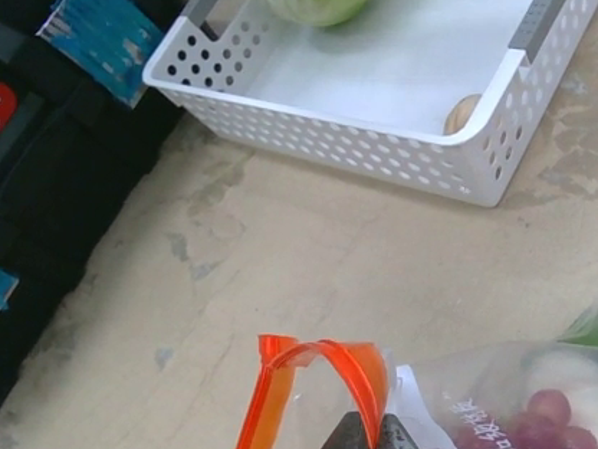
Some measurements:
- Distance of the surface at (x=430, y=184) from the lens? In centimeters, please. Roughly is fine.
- 39cm
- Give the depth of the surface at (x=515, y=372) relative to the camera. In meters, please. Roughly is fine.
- 0.29m
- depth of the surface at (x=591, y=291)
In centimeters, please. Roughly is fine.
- 32cm
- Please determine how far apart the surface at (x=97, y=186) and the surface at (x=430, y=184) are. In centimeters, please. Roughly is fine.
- 29cm
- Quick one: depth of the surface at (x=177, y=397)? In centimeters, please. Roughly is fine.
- 44cm
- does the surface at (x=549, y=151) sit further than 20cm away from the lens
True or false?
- True
